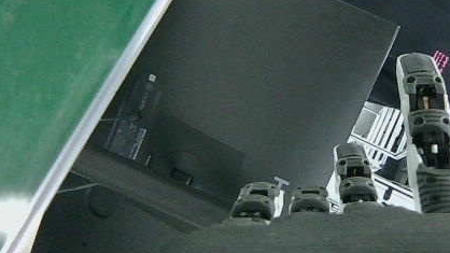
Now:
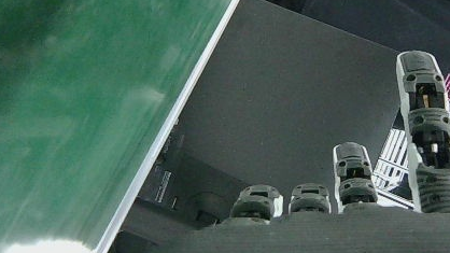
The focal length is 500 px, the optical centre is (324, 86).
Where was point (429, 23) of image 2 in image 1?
[418, 1]
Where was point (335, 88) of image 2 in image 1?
[318, 50]
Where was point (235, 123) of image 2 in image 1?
[214, 82]
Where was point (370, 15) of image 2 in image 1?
out of view
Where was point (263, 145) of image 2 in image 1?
[242, 106]
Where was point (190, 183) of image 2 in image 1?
[166, 141]
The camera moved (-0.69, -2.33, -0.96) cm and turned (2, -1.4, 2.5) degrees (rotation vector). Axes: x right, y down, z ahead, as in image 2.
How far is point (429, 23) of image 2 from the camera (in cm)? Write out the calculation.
In image 1: (418, 1)
Lens distortion: small
Without the rotation = (418, 1) rotated by (-2, 1.4, -2.5) degrees = (427, 14)
Parallax in y = 14 − 23 = -9 px, too small to triangulate
Estimated depth ≈ 153.1 cm
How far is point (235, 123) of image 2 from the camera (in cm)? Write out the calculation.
In image 1: (214, 82)
Lens distortion: small
Without the rotation = (214, 82) rotated by (-2, 1.4, -2.5) degrees = (227, 104)
Parallax in y = 104 − 123 = -19 px
Pixels from centre = 104 − 86 = 18 px
Depth = (focal length × move down − pixels from centre × move ahead) / parallax = (500 × (-2.33) − 18 × (-0.96)) / (-19) = (-1165 − (-17.28)) / (-19) = -1147.72 / (-19) = 60.4 cm
